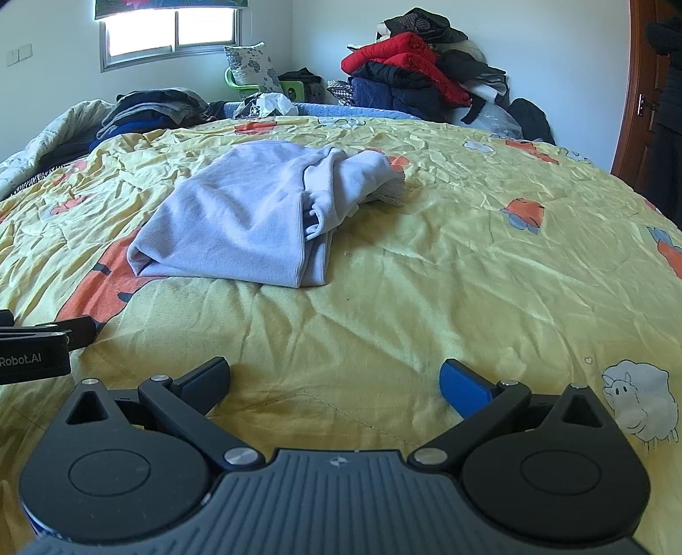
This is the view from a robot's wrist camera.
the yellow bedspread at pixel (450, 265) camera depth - 21.3cm
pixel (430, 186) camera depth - 33.5cm
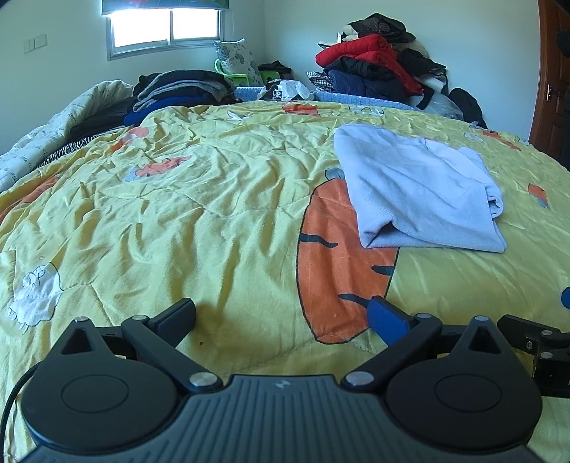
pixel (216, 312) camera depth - 14.4cm
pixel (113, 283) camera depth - 15.6cm
